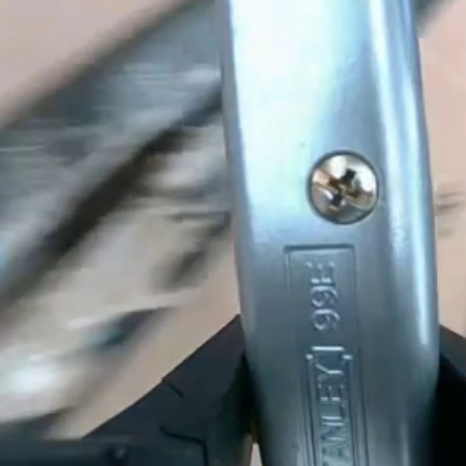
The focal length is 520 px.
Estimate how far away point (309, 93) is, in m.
0.071
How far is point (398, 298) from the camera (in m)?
0.073
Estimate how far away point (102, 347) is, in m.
0.154
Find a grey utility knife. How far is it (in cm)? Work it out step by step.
Pixel: (325, 129)
Opposite edges: (236, 254), (432, 238)
Size in pixels = sqrt((432 - 236)^2 + (254 - 238)^2) = 197 px
True size: about 2.9 cm
Distance from the camera = focal length * true size / size in pixels = 520 * 2.9 / 197 = 7.7 cm
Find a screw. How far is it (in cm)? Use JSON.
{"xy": [342, 178], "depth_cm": 7.2}
